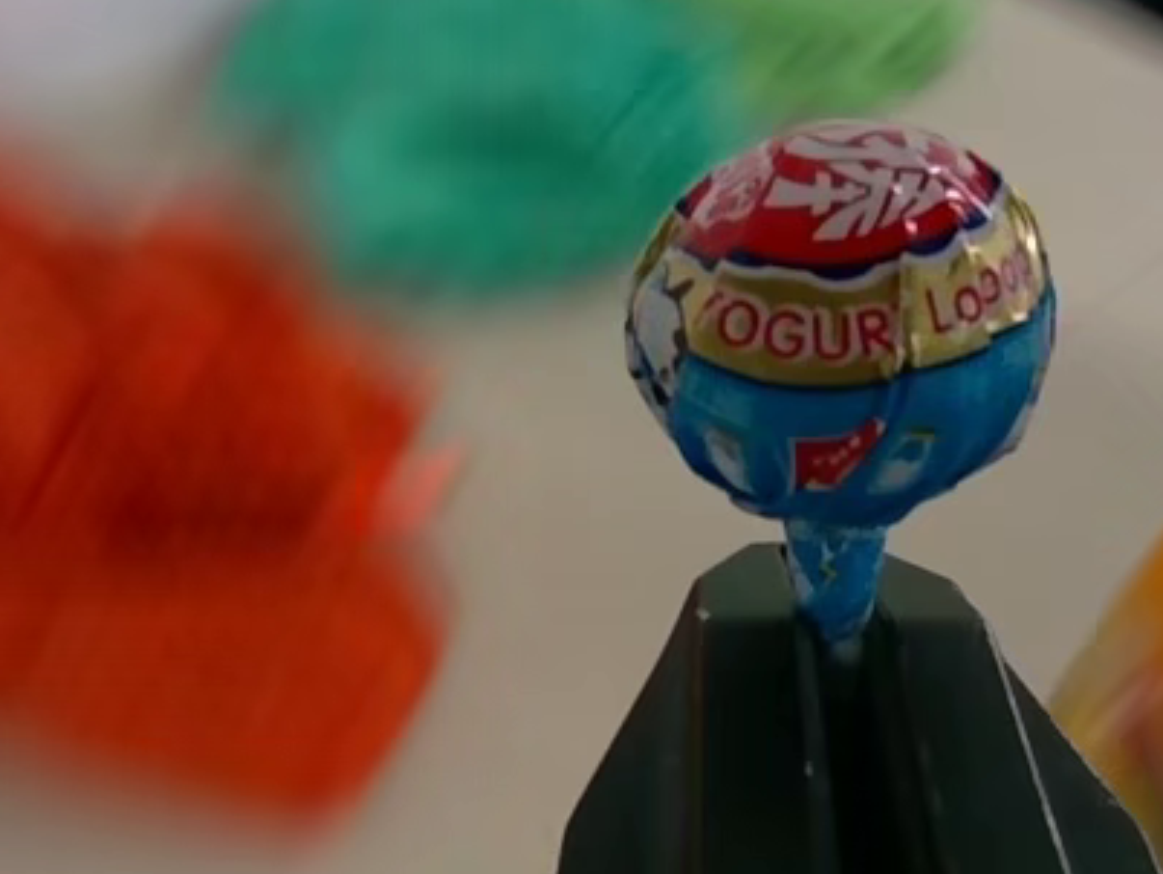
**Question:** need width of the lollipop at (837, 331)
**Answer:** 2.7 centimeters

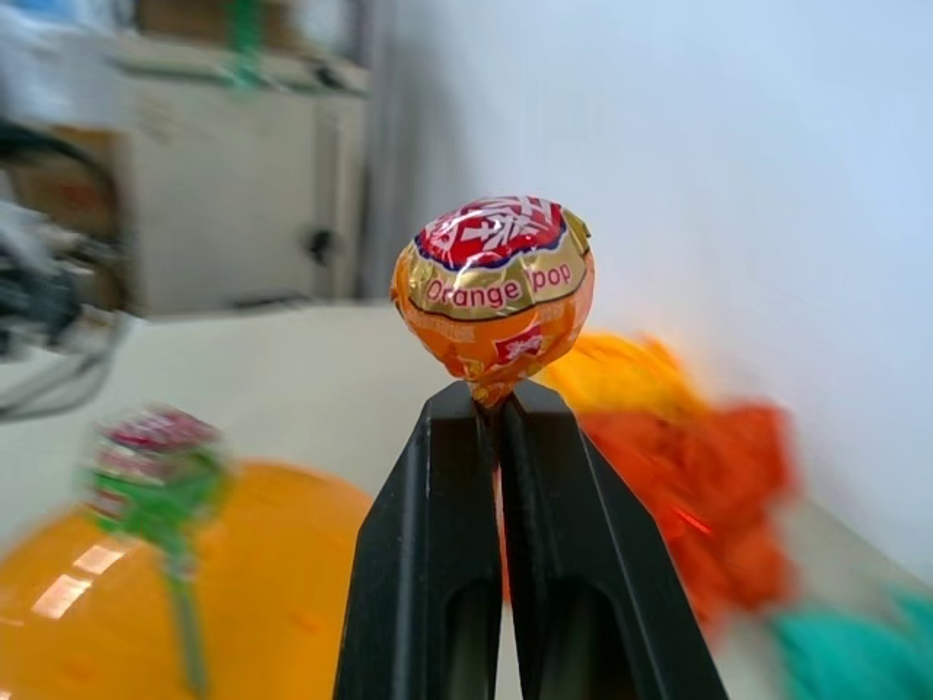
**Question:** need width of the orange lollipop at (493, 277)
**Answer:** 2.9 centimeters

